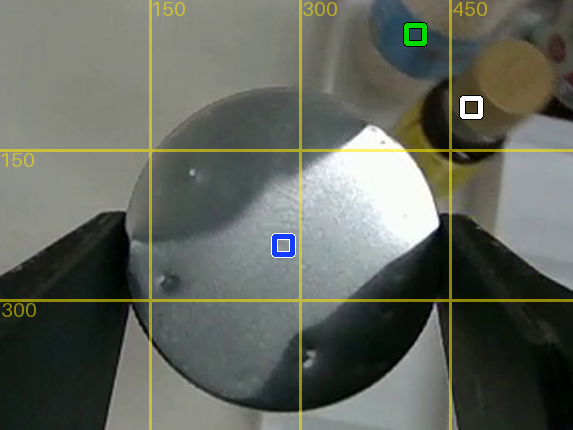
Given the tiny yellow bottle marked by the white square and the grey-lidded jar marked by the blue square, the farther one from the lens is the tiny yellow bottle.
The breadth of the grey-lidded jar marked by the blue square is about 5 cm.
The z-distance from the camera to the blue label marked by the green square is 34 cm.
